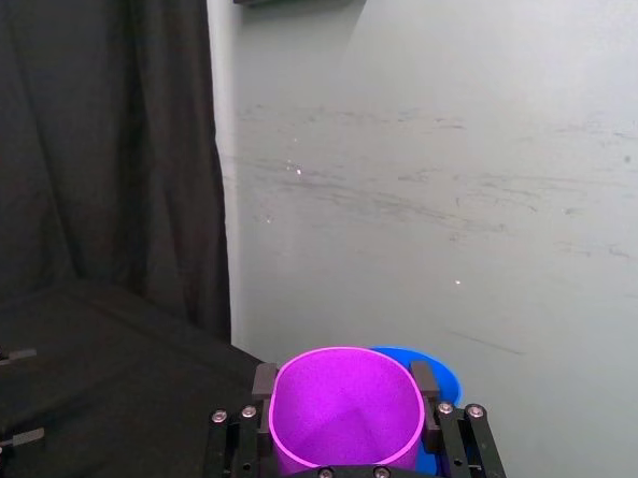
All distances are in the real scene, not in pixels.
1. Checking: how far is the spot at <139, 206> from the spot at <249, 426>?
77.8 centimetres
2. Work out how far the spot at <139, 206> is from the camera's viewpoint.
82.8 centimetres
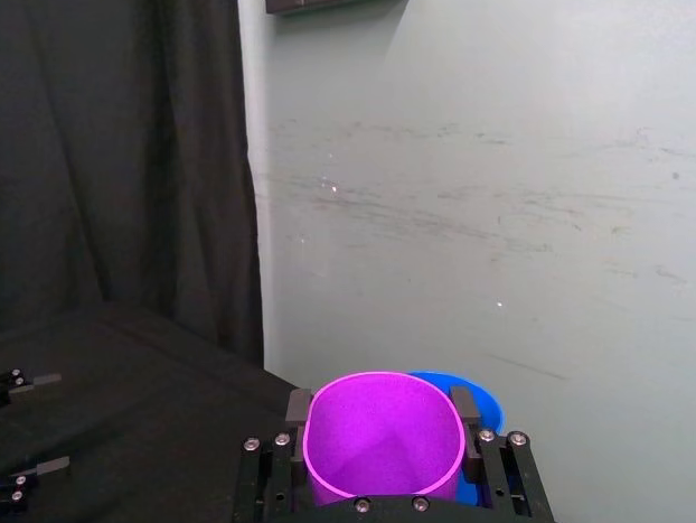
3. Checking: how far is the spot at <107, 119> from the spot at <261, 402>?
52.7 centimetres
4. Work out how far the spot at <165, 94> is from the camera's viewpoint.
76.1 centimetres
